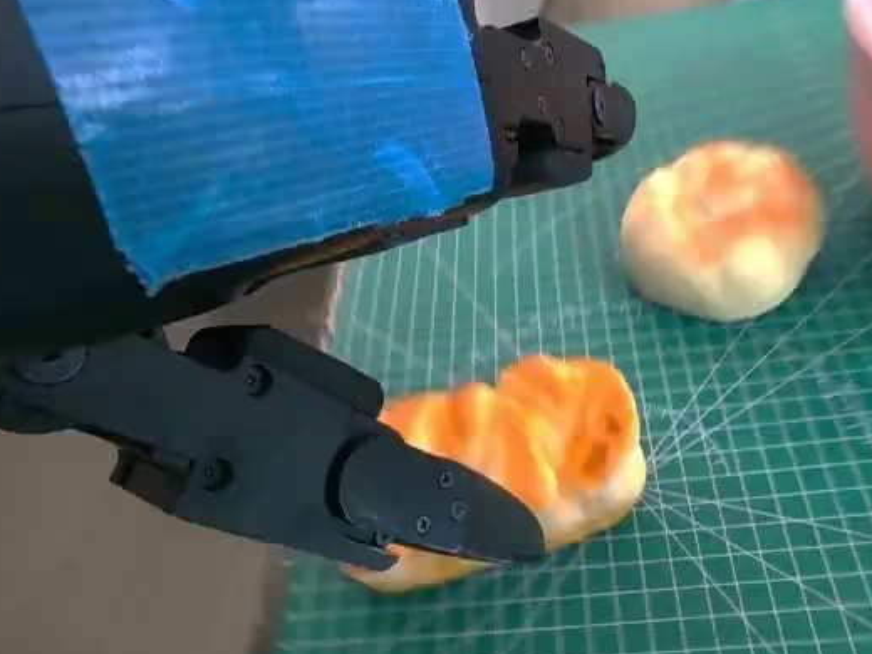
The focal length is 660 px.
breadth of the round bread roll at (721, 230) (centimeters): 7.5
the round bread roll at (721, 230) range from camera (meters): 0.249
